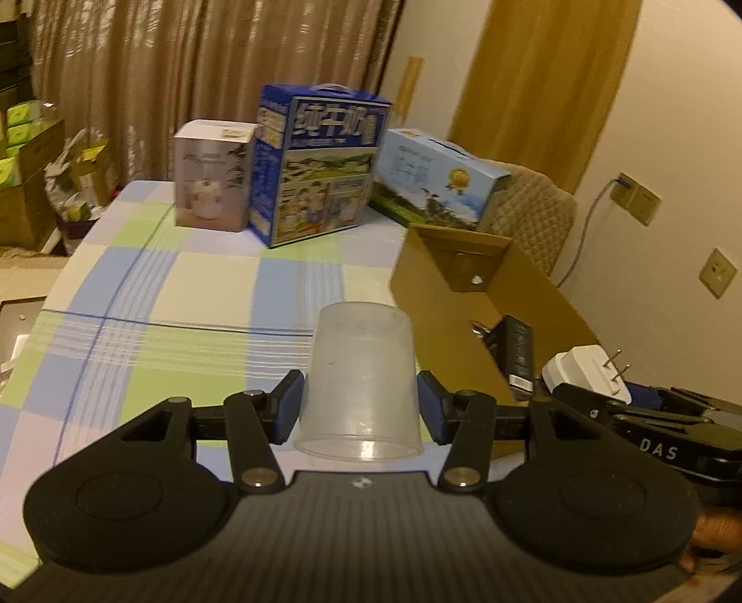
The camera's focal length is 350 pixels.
To grasp the translucent plastic cup, the gripper must open about 4.4 centimeters.
The image puts the pale blue gift carton at <436, 178> at a depth of 69.9 centimeters.
Ranking the white humidifier carton at <214, 178> and the translucent plastic cup by depth, the farther comes out as the white humidifier carton.
The image puts the tall blue milk carton at <320, 167> at a depth of 56.7 centimeters.
